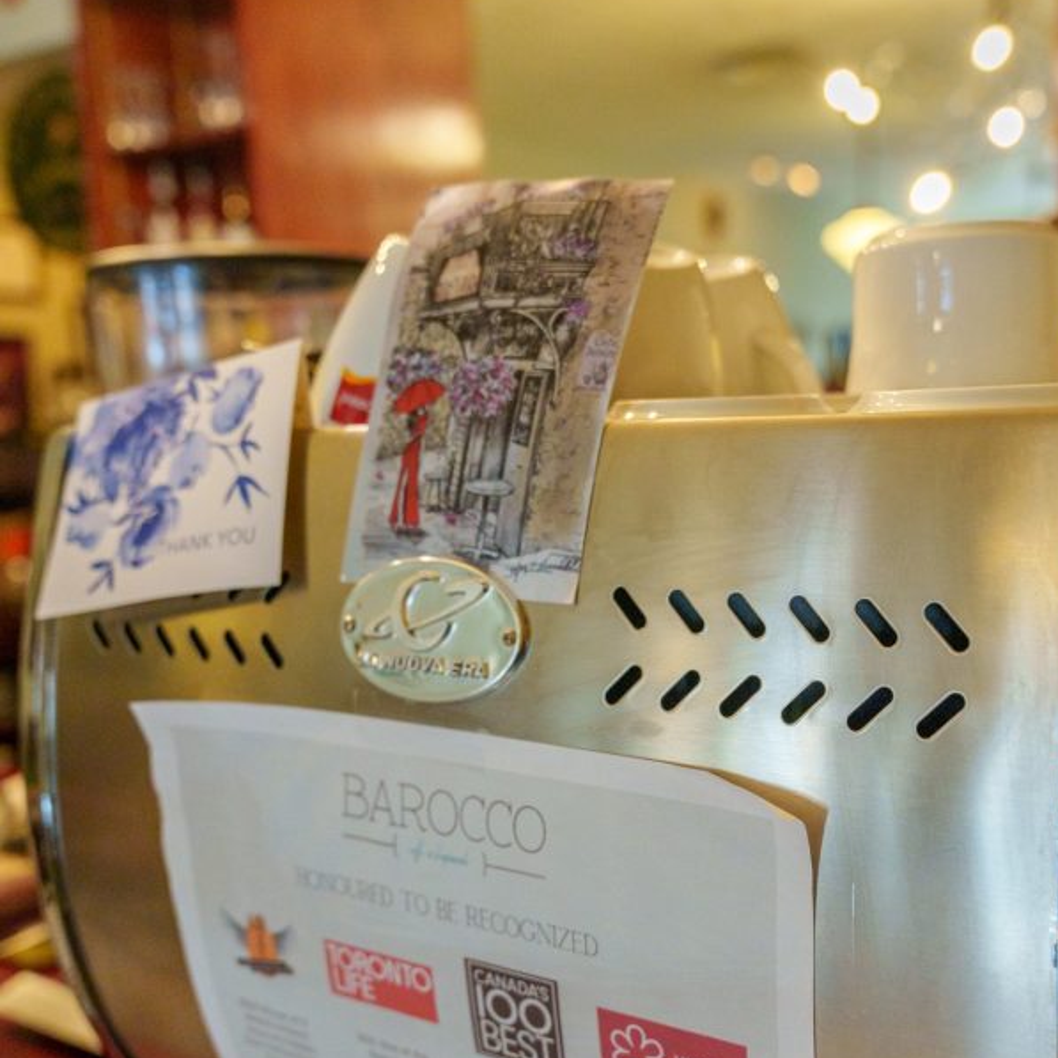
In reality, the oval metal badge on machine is 7.3 cm wide.
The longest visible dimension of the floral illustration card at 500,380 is 15.5 cm.
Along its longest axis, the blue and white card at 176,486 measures 17.2 cm.
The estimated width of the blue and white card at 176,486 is 11.9 cm.
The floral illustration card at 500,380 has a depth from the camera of 66.4 cm.
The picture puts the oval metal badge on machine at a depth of 65.1 cm.
